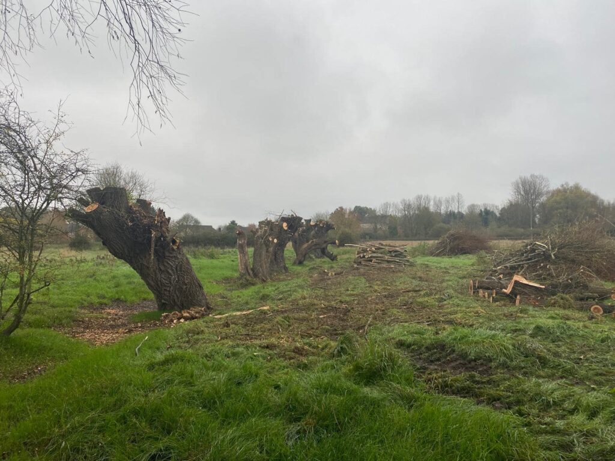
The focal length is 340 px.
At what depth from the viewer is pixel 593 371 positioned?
12.9ft

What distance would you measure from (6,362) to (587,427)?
6.57 meters

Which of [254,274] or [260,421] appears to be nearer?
[260,421]

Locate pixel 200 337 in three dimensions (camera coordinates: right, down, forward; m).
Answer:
(-1.87, 1.87, 6.01)

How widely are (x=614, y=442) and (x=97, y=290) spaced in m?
12.7

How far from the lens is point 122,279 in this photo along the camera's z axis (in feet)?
43.9

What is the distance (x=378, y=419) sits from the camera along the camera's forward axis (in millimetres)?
2896

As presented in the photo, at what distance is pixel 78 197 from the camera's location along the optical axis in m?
6.39

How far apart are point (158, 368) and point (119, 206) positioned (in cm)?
545

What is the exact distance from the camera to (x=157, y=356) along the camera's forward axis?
182 inches

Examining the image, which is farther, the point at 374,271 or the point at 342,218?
the point at 342,218

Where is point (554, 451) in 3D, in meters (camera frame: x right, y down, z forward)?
(1.78, 1.59, 2.49)

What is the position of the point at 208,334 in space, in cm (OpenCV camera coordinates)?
(-181, 188, 627)

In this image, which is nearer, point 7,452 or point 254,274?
point 7,452

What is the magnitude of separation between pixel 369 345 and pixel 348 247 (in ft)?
94.7

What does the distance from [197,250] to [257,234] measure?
11776 mm

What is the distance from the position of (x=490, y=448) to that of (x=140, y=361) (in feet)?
13.1

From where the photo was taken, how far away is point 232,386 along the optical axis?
348cm

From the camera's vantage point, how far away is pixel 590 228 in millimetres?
12797

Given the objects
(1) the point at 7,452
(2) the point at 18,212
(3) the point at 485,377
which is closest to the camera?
(1) the point at 7,452

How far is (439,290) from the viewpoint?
1091 cm

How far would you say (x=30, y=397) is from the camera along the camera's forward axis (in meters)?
3.47

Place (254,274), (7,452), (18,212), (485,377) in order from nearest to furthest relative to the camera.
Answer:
1. (7,452)
2. (485,377)
3. (18,212)
4. (254,274)
